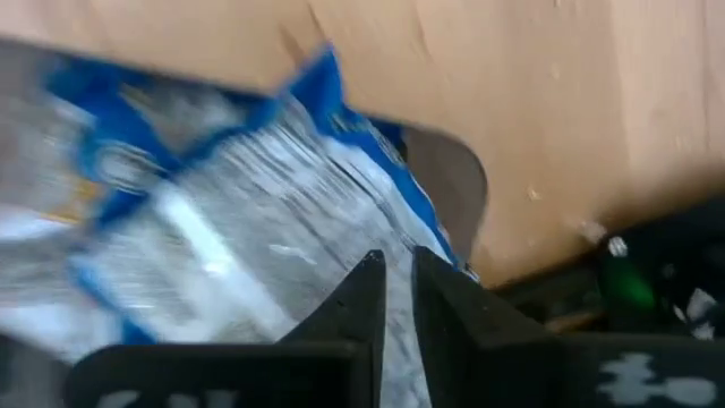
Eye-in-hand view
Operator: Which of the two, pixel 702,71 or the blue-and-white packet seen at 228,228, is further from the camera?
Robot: pixel 702,71
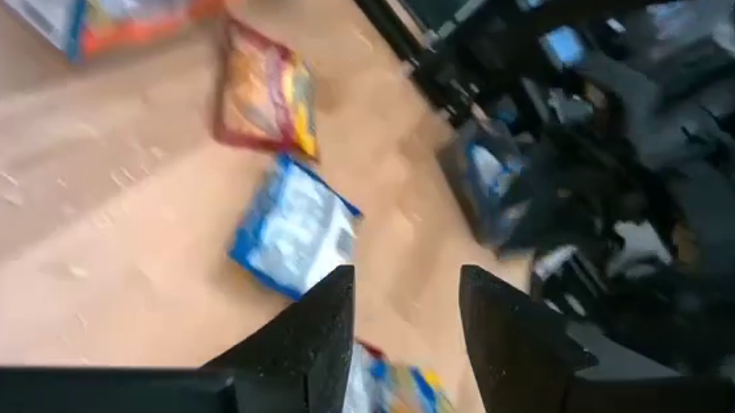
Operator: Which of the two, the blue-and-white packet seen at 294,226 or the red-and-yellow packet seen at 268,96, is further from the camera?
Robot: the red-and-yellow packet
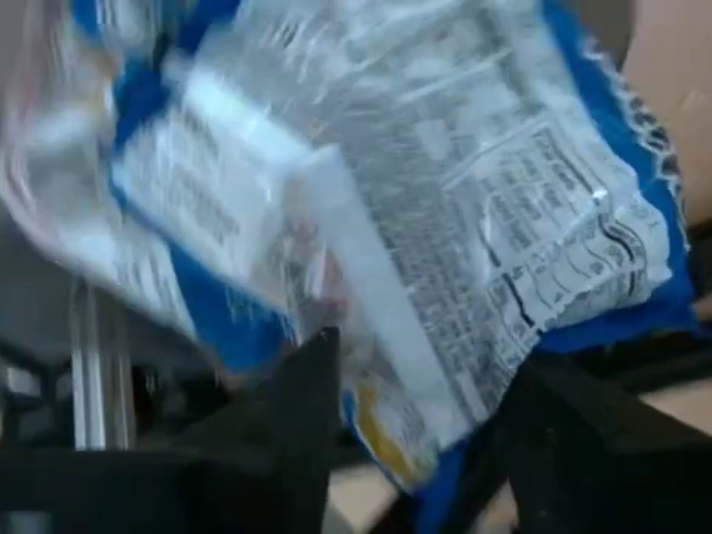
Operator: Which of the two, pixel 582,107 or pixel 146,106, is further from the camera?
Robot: pixel 146,106
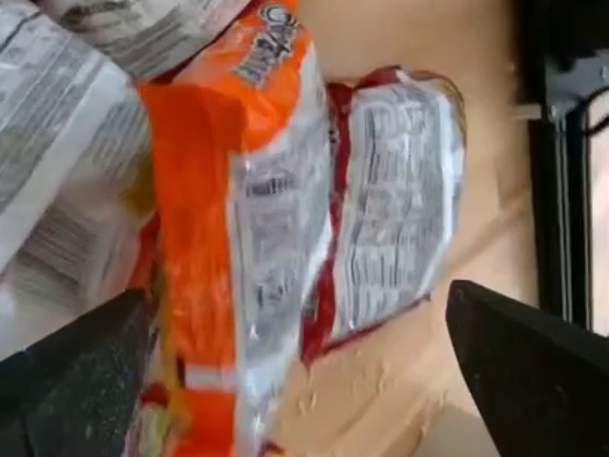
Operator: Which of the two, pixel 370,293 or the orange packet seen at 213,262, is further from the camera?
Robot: pixel 370,293
